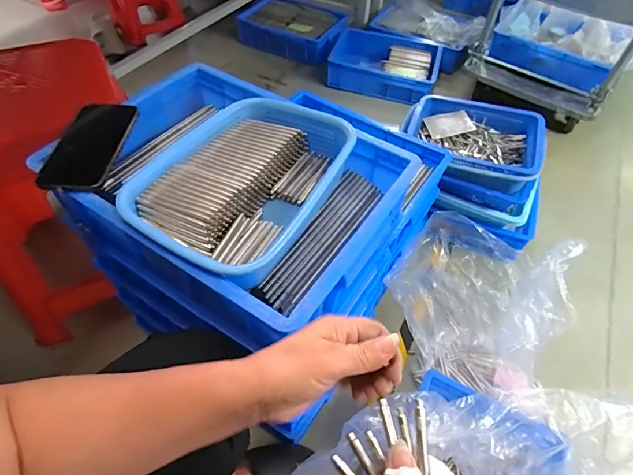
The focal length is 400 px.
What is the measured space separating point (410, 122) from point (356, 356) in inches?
33.14

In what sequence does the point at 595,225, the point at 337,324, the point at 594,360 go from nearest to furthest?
the point at 337,324 < the point at 594,360 < the point at 595,225

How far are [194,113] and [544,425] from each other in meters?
0.695

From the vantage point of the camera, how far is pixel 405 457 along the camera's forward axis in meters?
0.275

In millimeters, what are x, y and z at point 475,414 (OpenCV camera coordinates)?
(206, 231, 518)

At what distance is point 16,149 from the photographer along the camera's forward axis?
57.9cm

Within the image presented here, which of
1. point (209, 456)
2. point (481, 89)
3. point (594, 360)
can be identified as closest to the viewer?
point (209, 456)

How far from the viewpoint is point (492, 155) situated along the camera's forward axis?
96.0 cm

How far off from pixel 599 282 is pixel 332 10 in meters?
1.523

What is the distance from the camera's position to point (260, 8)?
69.56 inches

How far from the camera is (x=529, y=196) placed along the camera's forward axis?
942 mm

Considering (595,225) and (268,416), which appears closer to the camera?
(268,416)

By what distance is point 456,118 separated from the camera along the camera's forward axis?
1.036 m

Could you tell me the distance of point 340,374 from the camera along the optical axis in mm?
299

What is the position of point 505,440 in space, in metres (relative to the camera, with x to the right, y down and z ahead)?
(0.244, 0.262, 0.514)

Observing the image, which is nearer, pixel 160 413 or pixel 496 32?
pixel 160 413

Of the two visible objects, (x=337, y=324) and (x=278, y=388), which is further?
(x=337, y=324)

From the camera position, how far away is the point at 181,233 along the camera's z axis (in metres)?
0.451

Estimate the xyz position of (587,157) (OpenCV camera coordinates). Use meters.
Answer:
(0.904, -0.267, 1.326)

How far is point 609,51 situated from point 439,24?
648 mm

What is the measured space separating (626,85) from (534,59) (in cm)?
68.3

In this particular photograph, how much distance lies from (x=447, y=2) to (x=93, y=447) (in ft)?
7.591

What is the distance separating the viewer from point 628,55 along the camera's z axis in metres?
1.160
